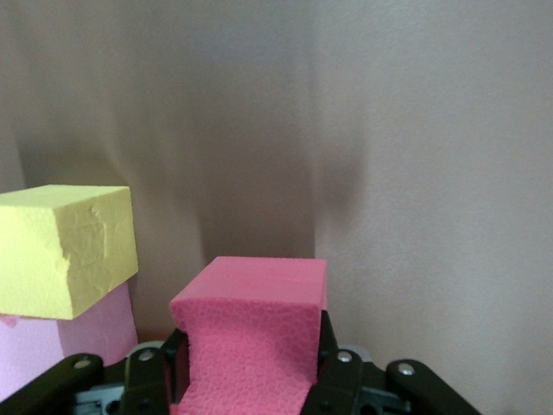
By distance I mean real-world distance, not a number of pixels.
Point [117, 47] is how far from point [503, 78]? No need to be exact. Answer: about 21 centimeters
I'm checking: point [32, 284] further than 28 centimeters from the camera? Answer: no
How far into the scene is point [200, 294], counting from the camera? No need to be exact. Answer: about 13 centimeters
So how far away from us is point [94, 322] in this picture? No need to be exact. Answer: about 20 centimeters
